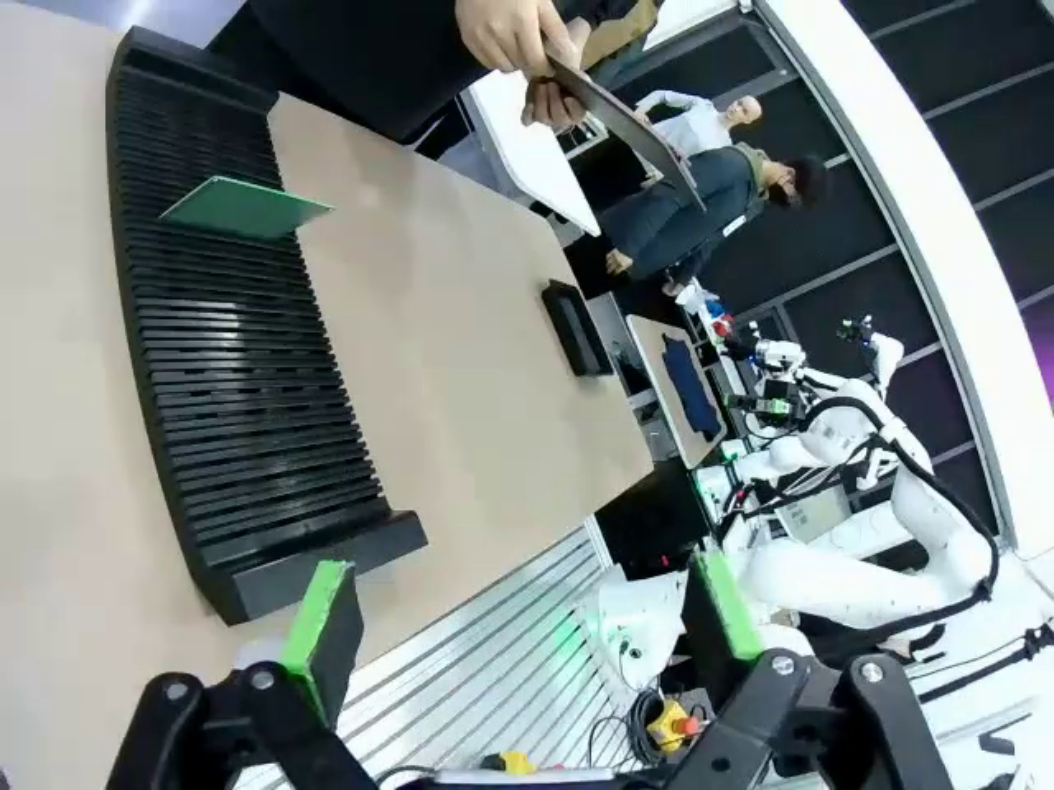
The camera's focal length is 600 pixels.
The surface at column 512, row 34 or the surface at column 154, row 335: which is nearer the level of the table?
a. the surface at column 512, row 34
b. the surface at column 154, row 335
b. the surface at column 154, row 335
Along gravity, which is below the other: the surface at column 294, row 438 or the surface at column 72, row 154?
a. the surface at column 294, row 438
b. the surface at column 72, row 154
b. the surface at column 72, row 154
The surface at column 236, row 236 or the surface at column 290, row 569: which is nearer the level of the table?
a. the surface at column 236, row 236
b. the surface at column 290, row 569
a. the surface at column 236, row 236
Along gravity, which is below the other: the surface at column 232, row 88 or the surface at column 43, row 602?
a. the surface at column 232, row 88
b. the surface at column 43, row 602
b. the surface at column 43, row 602
